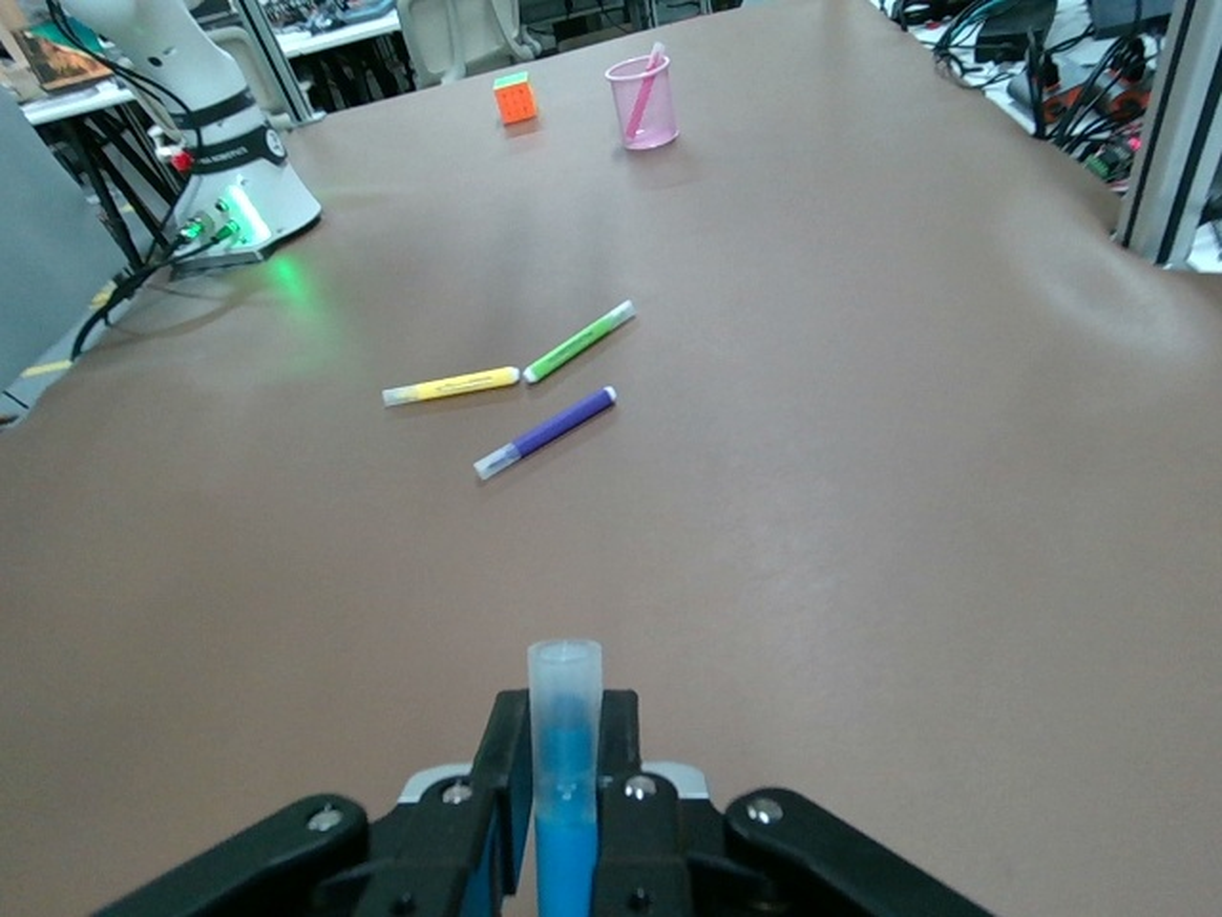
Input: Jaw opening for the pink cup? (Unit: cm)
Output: 7.6
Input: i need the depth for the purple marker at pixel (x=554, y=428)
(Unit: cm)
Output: 60.3
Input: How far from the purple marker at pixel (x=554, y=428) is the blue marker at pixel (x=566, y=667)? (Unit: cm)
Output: 46.2
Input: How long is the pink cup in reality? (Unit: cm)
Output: 12.8
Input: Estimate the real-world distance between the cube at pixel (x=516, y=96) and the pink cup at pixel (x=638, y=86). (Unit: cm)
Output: 36.8
